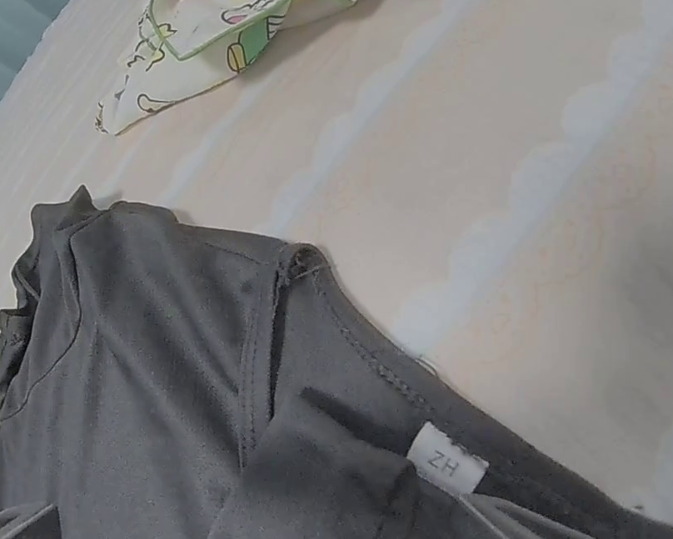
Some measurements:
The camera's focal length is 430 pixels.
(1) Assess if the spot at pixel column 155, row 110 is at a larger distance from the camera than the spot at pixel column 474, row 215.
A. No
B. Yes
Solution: B. Yes
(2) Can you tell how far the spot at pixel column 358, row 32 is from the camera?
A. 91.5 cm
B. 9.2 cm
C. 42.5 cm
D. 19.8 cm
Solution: D. 19.8 cm
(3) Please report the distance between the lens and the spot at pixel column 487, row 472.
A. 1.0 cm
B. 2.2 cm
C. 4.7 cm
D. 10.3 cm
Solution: D. 10.3 cm
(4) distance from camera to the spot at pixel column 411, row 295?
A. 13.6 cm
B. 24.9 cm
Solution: A. 13.6 cm
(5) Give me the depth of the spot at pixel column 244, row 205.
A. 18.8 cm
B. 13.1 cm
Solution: A. 18.8 cm
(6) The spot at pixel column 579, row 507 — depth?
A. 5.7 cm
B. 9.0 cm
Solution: B. 9.0 cm
